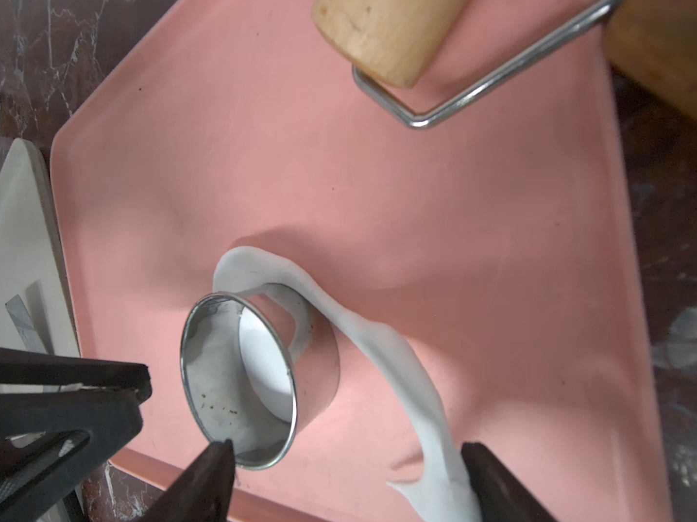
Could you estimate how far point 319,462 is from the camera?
0.165m

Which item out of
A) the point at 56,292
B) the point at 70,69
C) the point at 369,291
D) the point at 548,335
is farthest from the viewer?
the point at 56,292

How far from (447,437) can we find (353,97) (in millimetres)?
122

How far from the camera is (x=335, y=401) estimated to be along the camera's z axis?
0.156 meters

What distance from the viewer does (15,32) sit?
13.46 inches

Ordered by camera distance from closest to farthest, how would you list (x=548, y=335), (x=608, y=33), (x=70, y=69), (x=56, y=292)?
(x=608, y=33) → (x=548, y=335) → (x=70, y=69) → (x=56, y=292)

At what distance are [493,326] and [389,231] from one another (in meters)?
0.051

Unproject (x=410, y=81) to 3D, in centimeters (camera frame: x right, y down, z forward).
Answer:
(2.0, -5.3, 10.6)

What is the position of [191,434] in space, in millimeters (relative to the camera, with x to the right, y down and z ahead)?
(-110, 114, 226)

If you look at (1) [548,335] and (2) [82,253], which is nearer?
(1) [548,335]

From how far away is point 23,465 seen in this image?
13.2 centimetres

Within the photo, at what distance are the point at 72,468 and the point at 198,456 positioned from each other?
0.066m

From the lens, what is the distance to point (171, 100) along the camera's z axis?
0.668 ft

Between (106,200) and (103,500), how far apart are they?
0.965 ft

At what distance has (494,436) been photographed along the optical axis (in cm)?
11.9

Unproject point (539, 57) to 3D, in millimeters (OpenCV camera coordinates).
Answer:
(50, -50, 87)

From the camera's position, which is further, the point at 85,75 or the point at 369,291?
the point at 85,75

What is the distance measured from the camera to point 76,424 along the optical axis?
0.111 metres

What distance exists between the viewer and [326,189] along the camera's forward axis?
0.148 meters

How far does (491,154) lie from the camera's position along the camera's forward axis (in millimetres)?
112

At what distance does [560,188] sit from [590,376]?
0.055 m

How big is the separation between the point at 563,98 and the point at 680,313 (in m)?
0.066

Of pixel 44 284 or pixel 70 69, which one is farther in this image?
pixel 44 284
